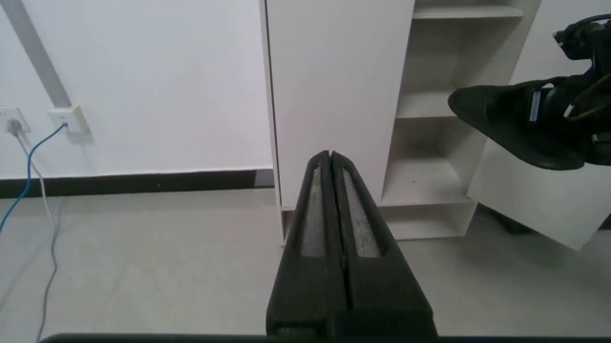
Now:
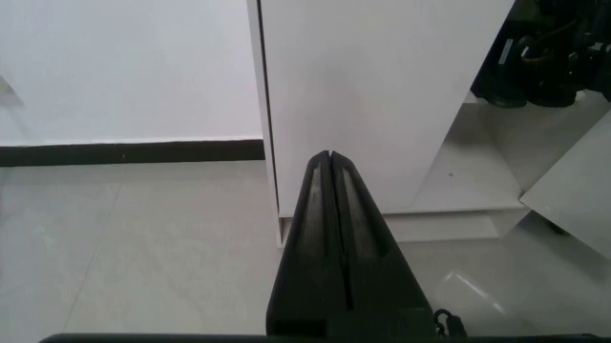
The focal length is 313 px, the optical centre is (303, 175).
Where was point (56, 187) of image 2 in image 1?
[104, 209]
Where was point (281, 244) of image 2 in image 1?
[283, 243]
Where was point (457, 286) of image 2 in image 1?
[429, 271]
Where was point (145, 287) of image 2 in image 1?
[174, 277]
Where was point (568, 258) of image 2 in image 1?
[519, 249]
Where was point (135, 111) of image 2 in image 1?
[174, 147]
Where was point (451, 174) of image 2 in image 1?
[411, 180]
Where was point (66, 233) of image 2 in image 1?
[111, 242]
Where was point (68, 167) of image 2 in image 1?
[113, 195]
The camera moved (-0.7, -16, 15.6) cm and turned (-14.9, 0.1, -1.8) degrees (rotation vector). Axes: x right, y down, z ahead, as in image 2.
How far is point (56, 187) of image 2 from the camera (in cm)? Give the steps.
In image 1: (104, 209)
Lens distortion: small
With the camera's turn undone = (104, 209) rotated by (14.9, -0.1, 1.8) degrees = (102, 121)
Shift in y = 121 - 187 = -66 px
Pixels from centre = 121 - 175 = -54 px
Depth = (focal length * move down - pixels from centre * move ahead) / shift = (313 * (-16) - (-54) * 15.6) / (-66) = (-5008 - (-842.4)) / (-66) = -4165.6 / (-66) = 63.1 cm
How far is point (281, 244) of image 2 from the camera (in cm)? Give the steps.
In image 1: (283, 243)
Lens distortion: small
With the camera's turn undone = (283, 243) rotated by (14.9, -0.1, 1.8) degrees = (282, 160)
Shift in y = 160 - 244 = -84 px
Pixels from centre = 160 - 175 = -15 px
Depth = (focal length * move down - pixels from centre * move ahead) / shift = (313 * (-16) - (-15) * 15.6) / (-84) = (-5008 - (-234)) / (-84) = -4774 / (-84) = 56.8 cm
